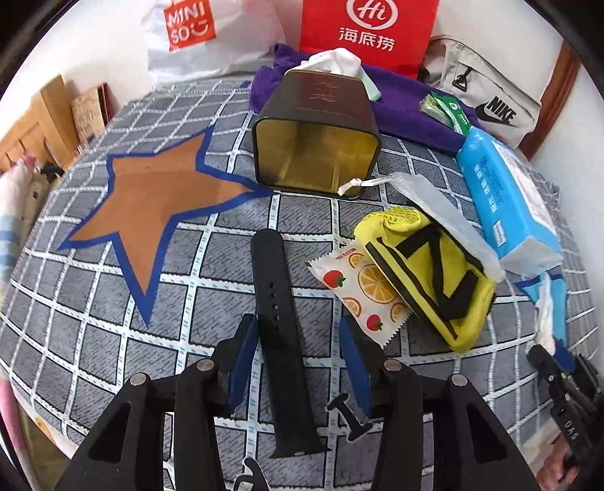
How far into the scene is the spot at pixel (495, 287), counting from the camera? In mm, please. 112 millimeters
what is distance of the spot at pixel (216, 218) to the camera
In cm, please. 15 centimeters
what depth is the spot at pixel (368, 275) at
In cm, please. 13 centimeters
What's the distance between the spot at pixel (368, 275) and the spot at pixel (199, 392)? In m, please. 0.11 meters
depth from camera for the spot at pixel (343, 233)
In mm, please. 154 millimeters
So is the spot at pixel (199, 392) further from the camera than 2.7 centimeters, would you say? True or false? true
